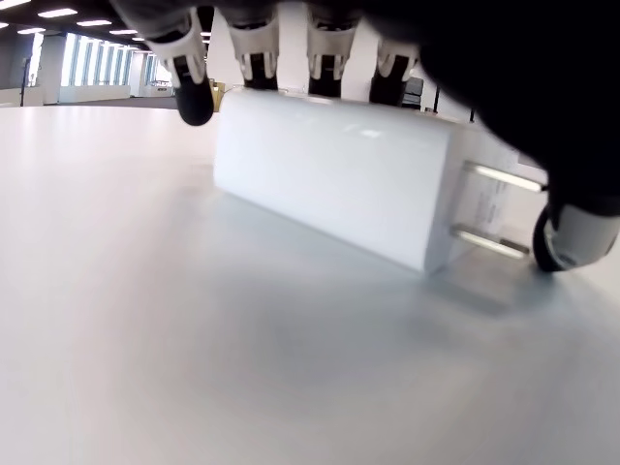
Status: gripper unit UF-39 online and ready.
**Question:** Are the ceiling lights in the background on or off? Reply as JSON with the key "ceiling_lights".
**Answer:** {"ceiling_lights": "on"}

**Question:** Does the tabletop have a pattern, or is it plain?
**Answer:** It is plain

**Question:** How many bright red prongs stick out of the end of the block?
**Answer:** Two, but they're silver, not red

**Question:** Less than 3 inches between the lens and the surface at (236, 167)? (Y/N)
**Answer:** N

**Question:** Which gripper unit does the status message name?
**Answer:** UF-39

